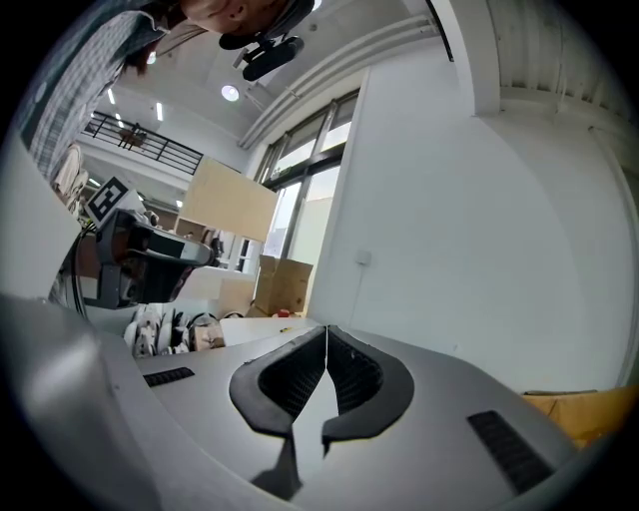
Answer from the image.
- Find the real distance, not the image one, between point column 217, row 180 and point column 434, row 179. Use inches. Digits only.
= 72.2
- Find the real distance, not the image one, between point column 444, row 265 and point column 441, row 199. Use inches. Digits only.
= 14.9
- Find the real distance, not the image one, between point column 416, row 351 and point column 319, row 363. Use inches. Digits only.
= 29.1
- Give me the range from the camera to point column 441, row 199. Use inches. Digits only.
= 27.4
